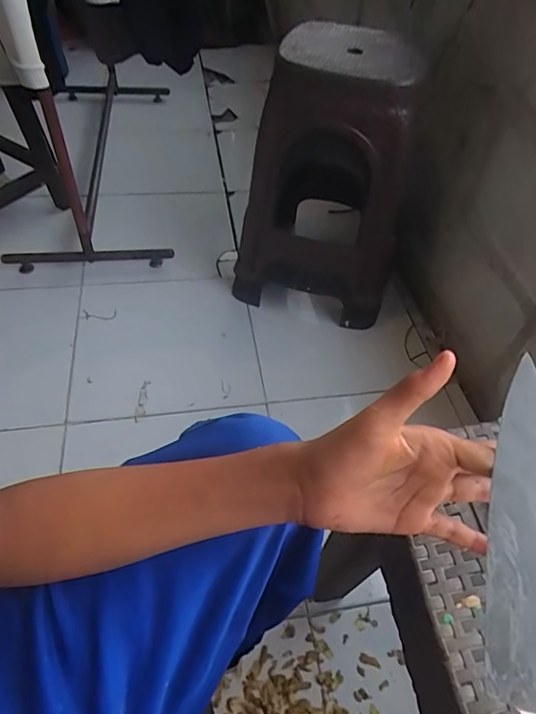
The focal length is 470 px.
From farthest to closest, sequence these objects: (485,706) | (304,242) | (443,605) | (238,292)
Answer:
(238,292) → (304,242) → (443,605) → (485,706)

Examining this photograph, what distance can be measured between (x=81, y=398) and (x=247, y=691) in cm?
62.8

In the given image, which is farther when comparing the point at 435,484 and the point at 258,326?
the point at 258,326

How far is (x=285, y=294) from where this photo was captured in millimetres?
1116

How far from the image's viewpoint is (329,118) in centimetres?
82.7

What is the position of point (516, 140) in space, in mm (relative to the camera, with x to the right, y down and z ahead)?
(427, -373, 811)

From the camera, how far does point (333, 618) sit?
2.443 ft

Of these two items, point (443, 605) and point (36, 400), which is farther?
point (36, 400)

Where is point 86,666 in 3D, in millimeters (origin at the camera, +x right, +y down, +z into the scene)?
(-124, 211, 322)

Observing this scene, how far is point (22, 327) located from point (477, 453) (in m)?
1.193

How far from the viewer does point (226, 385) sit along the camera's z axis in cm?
101.7

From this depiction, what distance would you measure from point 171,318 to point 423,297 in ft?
2.013

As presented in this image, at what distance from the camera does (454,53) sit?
0.906m

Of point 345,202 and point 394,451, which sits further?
point 345,202

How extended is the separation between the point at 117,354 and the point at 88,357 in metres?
0.063

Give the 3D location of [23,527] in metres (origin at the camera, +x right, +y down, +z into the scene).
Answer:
(-0.168, 0.117, 0.323)

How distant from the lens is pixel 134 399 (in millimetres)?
1007

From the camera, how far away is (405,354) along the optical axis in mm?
1089

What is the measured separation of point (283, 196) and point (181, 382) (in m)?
0.462

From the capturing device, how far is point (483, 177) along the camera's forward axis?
91.2cm

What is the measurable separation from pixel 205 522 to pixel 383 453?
0.130m

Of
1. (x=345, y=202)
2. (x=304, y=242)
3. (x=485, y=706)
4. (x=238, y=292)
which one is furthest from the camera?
(x=345, y=202)

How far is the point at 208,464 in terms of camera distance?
1.065 ft
